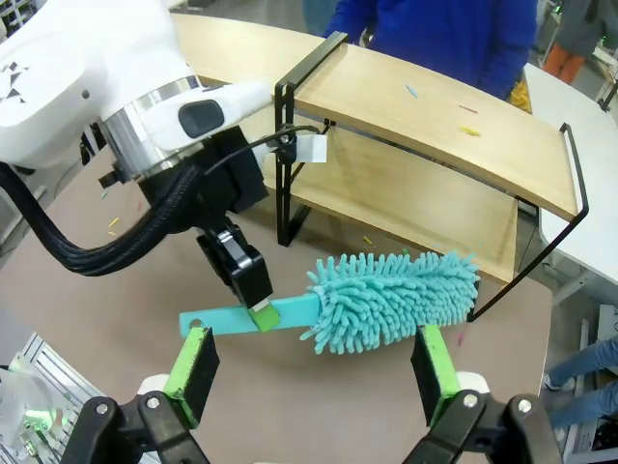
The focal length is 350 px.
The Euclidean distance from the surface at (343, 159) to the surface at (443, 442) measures 0.574 m.
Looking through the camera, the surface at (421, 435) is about 0.513 m away.
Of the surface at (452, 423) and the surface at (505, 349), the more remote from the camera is the surface at (505, 349).
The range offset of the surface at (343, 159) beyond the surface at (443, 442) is 0.539 m.
